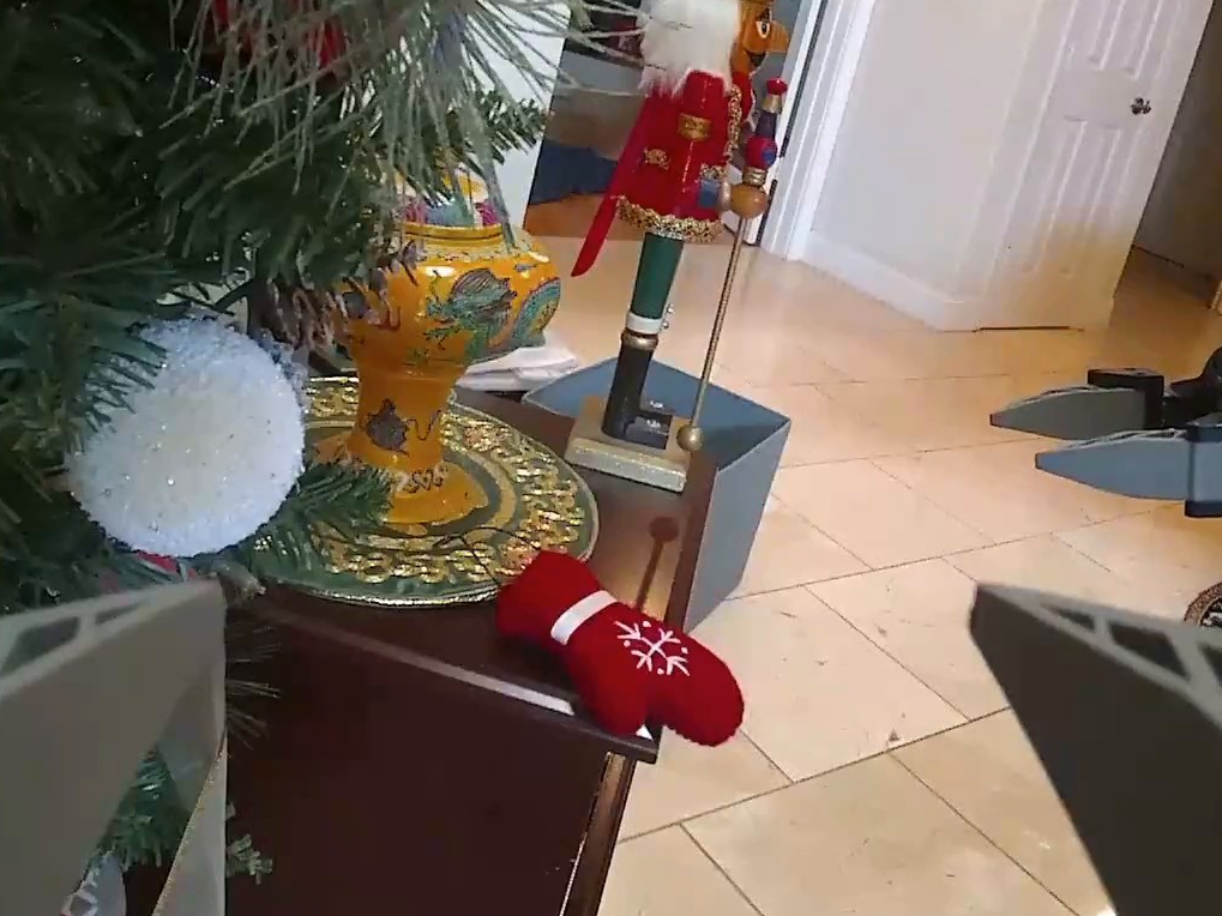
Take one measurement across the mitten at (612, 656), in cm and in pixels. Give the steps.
True size: about 12.6 cm
Edges: (505, 585), (729, 735)
Size in the image = sqrt((729 - 505)^2 + (735 - 585)^2) = 270 px
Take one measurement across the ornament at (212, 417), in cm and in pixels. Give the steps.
True size: about 6.8 cm
Edges: (132, 548), (259, 342)
Size in the image = sqrt((259 - 132)^2 + (548 - 342)^2) = 242 px
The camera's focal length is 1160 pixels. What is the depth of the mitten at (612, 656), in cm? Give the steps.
Distance = focal length * true size / size in the image = 1160 * 12.6 / 270 = 54.1 cm
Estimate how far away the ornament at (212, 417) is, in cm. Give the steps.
Distance = focal length * true size / size in the image = 1160 * 6.8 / 242 = 32.6 cm
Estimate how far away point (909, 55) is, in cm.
402.0
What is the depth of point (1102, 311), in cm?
453.0
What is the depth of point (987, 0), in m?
3.81
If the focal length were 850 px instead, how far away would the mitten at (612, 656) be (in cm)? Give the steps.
Distance = focal length * true size / size in the image = 850 * 12.6 / 270 = 39.7 cm
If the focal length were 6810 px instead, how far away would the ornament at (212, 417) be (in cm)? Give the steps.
Distance = focal length * true size / size in the image = 6810 * 6.8 / 242 = 191.4 cm
